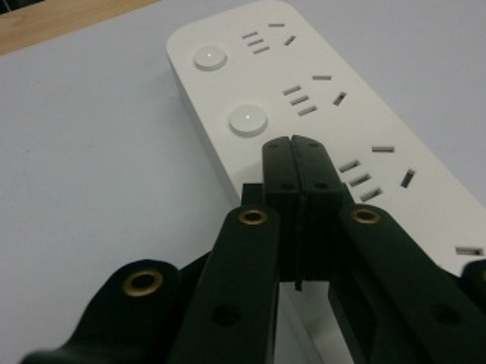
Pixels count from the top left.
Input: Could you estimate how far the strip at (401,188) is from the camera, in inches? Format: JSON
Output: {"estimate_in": 4.2}
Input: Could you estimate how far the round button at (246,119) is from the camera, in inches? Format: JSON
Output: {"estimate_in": 5.0}
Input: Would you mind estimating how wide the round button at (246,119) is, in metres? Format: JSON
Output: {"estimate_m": 0.014}
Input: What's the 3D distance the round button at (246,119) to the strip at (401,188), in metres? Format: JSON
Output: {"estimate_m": 0.062}
